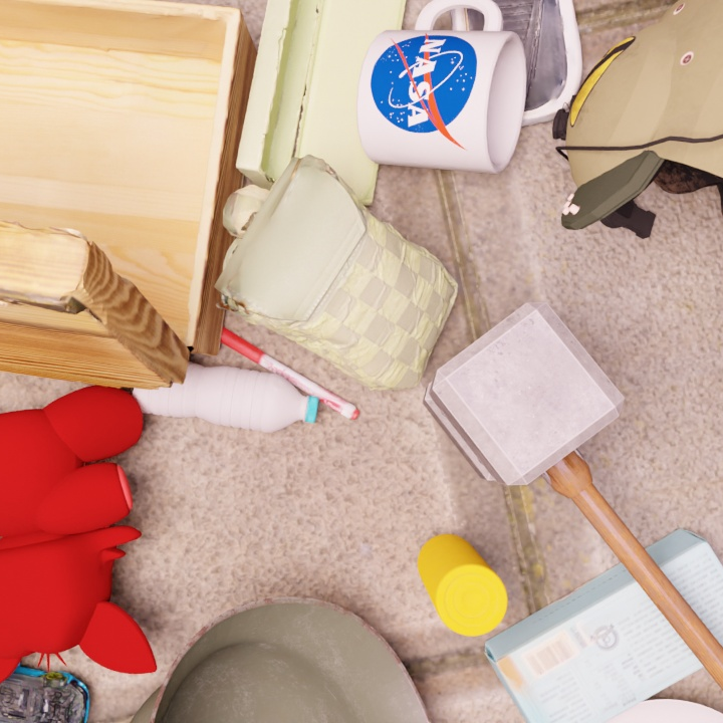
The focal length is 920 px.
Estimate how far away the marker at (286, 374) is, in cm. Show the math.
Opposite edges: (220, 334), (358, 416)
Actual size across the view ≈ 12.1 cm
Apparent size = √((358 - 220)² + (416 - 334)²) = 161 px
Distance = focal length · actual size / apparent size = 920 · 12.1 / 161 = 69.1 cm
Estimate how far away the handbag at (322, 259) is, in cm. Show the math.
Opposite edges: (225, 208), (443, 328)
Actual size across the view ≈ 17.3 cm
Apparent size = √((443 - 225)² + (328 - 208)²) = 249 px
Distance = focal length · actual size / apparent size = 920 · 17.3 / 249 = 63.9 cm
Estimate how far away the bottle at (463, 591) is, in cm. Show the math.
Opposite edges: (430, 538), (492, 631)
Actual size across the view ≈ 7.5 cm
Apparent size = √((492 - 430)² + (631 - 538)²) = 112 px
Distance = focal length · actual size / apparent size = 920 · 7.5 / 112 = 61.6 cm
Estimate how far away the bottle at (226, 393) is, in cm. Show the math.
Opposite edges: (132, 389), (315, 416)
Actual size across the view ≈ 13.6 cm
Apparent size = √((315 - 132)² + (416 - 389)²) = 185 px
Distance = focal length · actual size / apparent size = 920 · 13.6 / 185 = 67.6 cm
